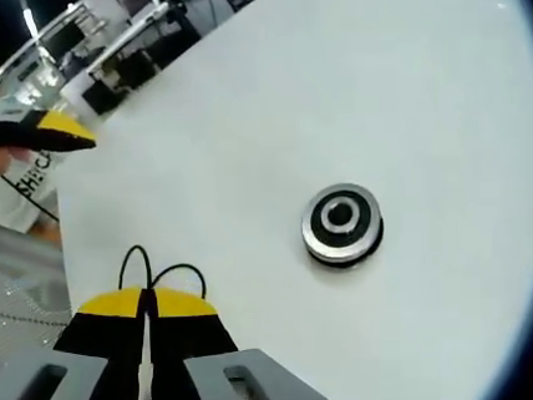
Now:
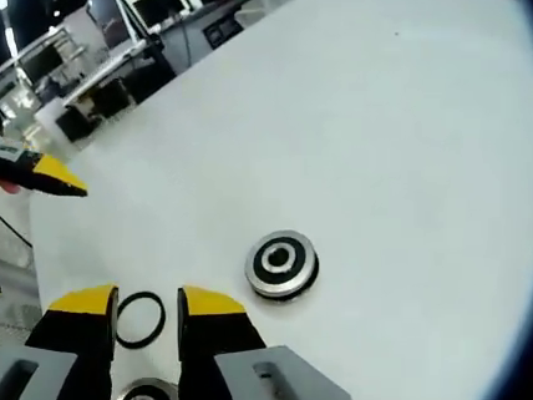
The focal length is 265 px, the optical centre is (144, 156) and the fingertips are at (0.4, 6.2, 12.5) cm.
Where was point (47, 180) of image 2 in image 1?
[53, 135]
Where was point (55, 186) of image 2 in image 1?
[62, 141]
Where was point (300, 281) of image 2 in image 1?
[363, 245]
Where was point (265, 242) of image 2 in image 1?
[324, 196]
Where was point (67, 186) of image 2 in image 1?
[74, 138]
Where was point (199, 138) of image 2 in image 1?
[232, 94]
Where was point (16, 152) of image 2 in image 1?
[22, 113]
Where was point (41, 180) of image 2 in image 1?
[47, 136]
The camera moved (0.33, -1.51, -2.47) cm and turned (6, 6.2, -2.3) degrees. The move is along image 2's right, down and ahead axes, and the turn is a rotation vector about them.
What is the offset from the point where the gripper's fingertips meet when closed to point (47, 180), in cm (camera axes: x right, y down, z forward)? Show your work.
In image 1: (53, 135)
Lens distortion: too large to triangulate
Estimated depth ~ 19.5 cm
Right of the camera ~ -7.5 cm
Down from the camera ~ 1.8 cm
Offset = (right, down, depth) - fingertips = (-7.5, 1.8, 19.5) - (0.4, 6.2, 12.5) = (-7.9, -4.4, 7.0) cm
If I closed now, would that point be between the fingertips? no
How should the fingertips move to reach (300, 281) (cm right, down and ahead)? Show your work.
In image 1: (363, 245)
Lens distortion: too large to triangulate
Estimated depth ~ 10.9 cm
Right of the camera ~ 8.0 cm
Down from the camera ~ 6.4 cm
Offset = (right, down, depth) - fingertips = (8.0, 6.4, 10.9) - (0.4, 6.2, 12.5) = (7.6, 0.2, -1.6) cm
If I closed now, would that point be between the fingertips? no
